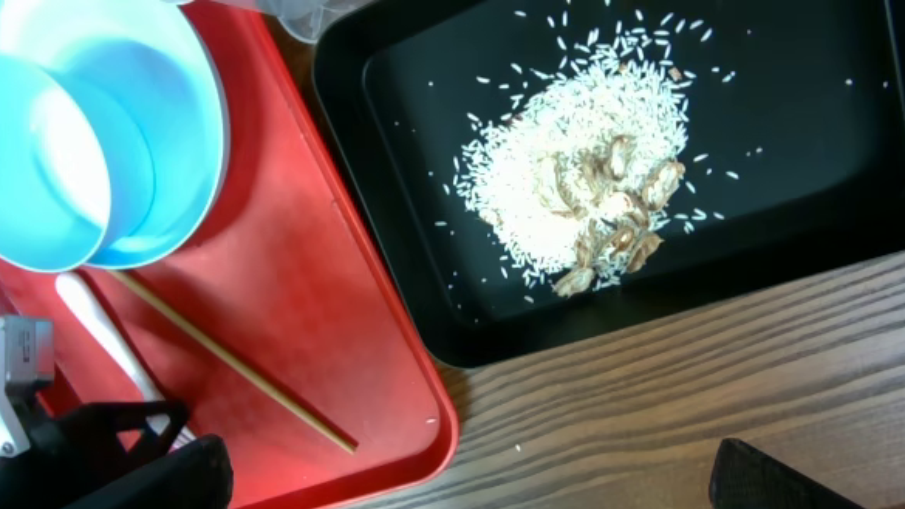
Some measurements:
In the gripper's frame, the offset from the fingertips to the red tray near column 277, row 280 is 4.9 inches left, 2.6 inches down and 8.6 inches forward.
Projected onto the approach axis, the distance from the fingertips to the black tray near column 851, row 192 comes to 6.9 inches.
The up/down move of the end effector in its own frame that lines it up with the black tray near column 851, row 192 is 0.2 inches up.
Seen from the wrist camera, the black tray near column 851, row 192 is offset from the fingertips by 7.5 inches right.
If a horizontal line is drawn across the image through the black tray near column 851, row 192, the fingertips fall below it.
